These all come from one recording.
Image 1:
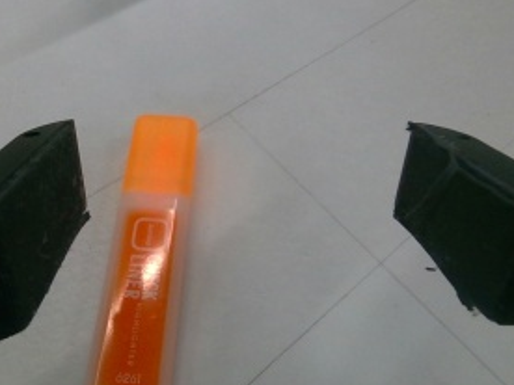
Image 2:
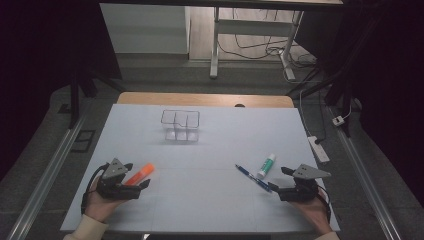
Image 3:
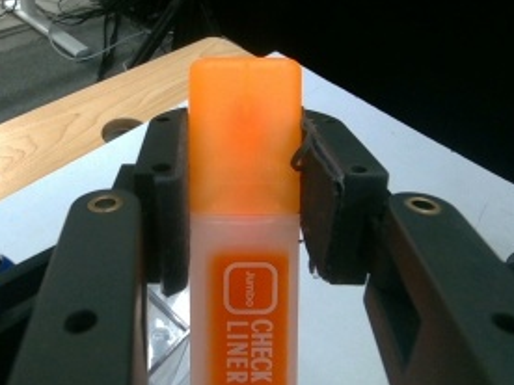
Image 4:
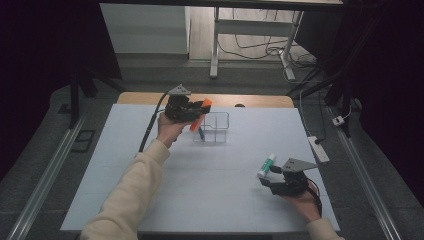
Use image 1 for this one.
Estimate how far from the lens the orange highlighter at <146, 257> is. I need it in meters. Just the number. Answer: 0.131
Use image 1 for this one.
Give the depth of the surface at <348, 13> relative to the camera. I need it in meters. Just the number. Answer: 0.230
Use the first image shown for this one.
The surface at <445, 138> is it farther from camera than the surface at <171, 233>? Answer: No.
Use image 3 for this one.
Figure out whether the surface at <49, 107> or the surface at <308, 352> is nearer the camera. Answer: surface at <308, 352>
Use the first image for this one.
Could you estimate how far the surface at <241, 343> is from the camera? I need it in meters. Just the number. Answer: 0.139
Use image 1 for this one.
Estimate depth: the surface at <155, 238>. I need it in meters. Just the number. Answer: 0.134
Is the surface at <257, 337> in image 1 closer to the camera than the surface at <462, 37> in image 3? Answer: Yes.
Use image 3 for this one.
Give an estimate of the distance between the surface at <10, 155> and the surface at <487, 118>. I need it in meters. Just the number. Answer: 0.937
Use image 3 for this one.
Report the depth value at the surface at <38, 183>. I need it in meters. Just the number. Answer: 0.301
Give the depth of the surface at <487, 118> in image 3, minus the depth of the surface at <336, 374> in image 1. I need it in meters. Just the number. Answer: 0.790
